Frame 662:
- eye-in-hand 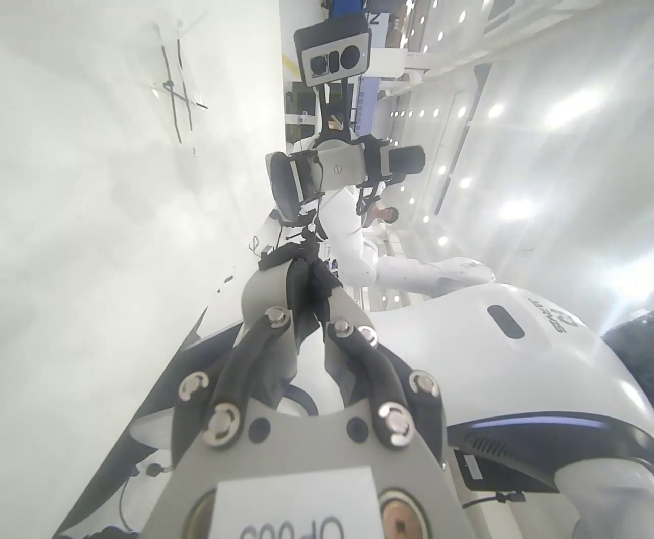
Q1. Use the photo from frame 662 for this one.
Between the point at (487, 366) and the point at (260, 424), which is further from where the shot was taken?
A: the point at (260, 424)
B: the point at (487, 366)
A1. B: the point at (487, 366)

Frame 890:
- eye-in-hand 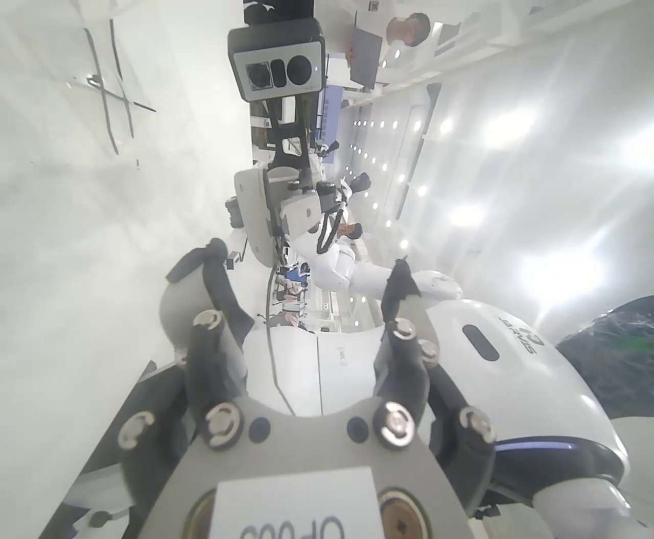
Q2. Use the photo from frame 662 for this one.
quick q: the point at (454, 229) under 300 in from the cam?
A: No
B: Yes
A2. B: Yes

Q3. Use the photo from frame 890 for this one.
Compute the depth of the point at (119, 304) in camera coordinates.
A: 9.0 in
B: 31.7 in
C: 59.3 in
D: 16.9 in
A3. A: 9.0 in

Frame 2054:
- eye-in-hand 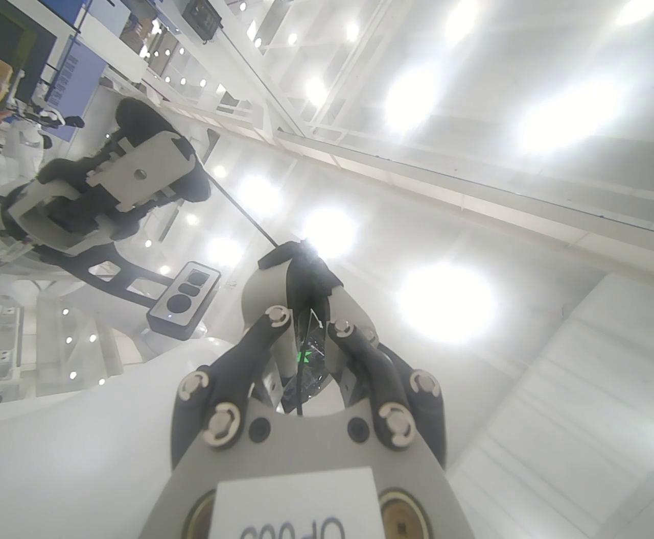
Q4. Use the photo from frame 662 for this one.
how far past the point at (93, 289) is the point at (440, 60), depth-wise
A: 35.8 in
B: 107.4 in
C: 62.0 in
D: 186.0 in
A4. D: 186.0 in

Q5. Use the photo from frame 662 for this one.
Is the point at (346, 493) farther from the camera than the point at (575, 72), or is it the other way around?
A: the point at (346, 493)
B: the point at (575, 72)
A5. B: the point at (575, 72)

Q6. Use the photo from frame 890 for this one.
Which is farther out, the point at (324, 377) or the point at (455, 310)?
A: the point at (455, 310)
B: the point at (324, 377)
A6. A: the point at (455, 310)

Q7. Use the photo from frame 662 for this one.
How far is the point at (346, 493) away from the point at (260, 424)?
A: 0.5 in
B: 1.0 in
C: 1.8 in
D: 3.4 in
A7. B: 1.0 in

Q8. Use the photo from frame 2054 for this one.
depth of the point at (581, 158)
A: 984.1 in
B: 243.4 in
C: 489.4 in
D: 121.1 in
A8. D: 121.1 in

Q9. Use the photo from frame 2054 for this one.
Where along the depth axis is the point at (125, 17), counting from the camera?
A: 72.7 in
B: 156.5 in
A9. B: 156.5 in

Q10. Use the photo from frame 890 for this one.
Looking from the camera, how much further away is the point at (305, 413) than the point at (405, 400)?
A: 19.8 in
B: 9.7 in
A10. B: 9.7 in

